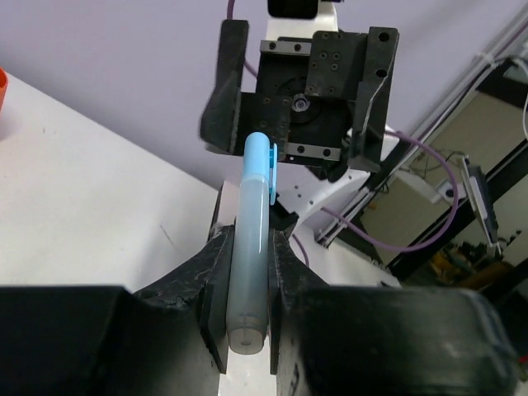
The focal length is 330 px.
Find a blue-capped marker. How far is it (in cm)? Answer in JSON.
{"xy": [246, 318], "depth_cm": 4.4}
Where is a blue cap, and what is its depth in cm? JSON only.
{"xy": [259, 158], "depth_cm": 16.8}
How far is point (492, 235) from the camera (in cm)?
60.5
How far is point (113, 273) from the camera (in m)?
0.416
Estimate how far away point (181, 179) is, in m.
0.701
